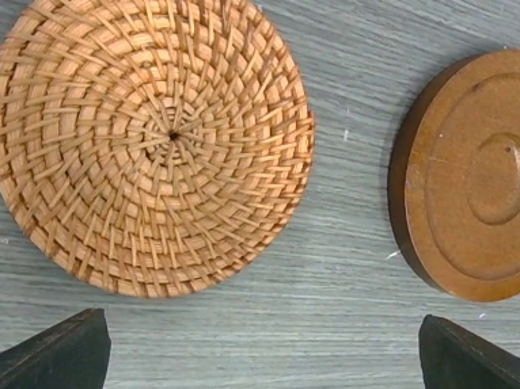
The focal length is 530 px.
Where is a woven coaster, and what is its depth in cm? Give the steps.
Location: (151, 128)
Edge pixels: (4, 198), (290, 55)
Span in pixels = sqrt((290 - 4)^2 + (198 - 55)^2) = 320 px
True span ≈ 10.4 cm
Distance from the camera = focal length * true span / span in pixels = 530 * 10.4 / 320 = 17.2 cm
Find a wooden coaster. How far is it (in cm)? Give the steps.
Location: (489, 172)
Edge pixels: (489, 54), (489, 300)
Span in pixels = 300 - 54 = 246 px
True span ≈ 10.5 cm
Distance from the camera = focal length * true span / span in pixels = 530 * 10.5 / 246 = 22.6 cm
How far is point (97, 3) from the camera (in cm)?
15.6
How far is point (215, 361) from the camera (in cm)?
20.2
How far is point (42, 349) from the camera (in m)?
0.109
